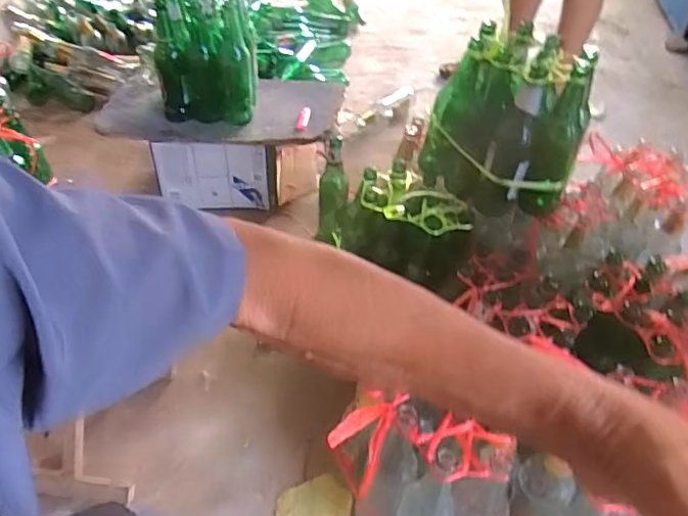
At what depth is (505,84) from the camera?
0.925 metres

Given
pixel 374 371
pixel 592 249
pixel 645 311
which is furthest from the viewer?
pixel 592 249

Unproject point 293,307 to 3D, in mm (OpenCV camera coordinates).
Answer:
(-30, 29, 336)

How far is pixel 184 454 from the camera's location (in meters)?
0.938

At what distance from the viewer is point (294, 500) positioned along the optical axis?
33.57 inches

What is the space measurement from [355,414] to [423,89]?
1378mm

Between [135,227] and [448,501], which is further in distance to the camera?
[448,501]

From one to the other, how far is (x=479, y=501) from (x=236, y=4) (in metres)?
0.938

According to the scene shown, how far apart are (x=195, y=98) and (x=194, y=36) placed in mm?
130

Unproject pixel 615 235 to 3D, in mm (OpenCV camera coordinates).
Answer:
(534, -46, 1177)

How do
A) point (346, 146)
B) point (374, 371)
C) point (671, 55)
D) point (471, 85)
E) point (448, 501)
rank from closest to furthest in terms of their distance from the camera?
point (374, 371)
point (448, 501)
point (471, 85)
point (346, 146)
point (671, 55)

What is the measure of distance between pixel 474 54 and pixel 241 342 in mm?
642

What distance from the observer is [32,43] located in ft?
5.307

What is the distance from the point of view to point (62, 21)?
1.619m

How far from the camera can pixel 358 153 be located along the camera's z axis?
1.567 m

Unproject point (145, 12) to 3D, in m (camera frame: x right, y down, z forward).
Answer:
(-0.606, -0.749, 1.686)

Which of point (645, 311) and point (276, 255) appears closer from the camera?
point (276, 255)

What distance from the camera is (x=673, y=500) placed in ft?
0.873

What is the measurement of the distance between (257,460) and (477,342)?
0.679 meters

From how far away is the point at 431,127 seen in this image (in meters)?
1.054

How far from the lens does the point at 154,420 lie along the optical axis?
3.174 ft

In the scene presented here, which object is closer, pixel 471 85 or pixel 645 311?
pixel 645 311

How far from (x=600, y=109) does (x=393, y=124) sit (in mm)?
612
